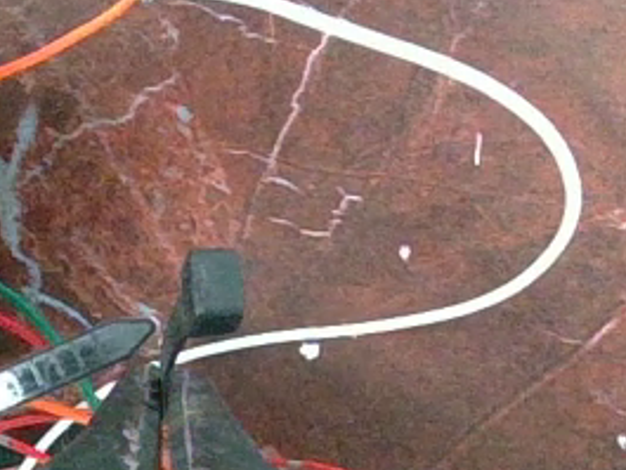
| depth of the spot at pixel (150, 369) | 138 mm |
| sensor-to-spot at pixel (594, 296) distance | 171 mm |
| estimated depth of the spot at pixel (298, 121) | 178 mm |
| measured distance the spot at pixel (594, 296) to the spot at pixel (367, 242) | 40 mm |
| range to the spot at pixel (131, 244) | 172 mm |
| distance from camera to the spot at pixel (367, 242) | 173 mm |
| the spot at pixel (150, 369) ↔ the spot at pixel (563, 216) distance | 81 mm |
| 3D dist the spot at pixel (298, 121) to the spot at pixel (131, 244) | 39 mm |
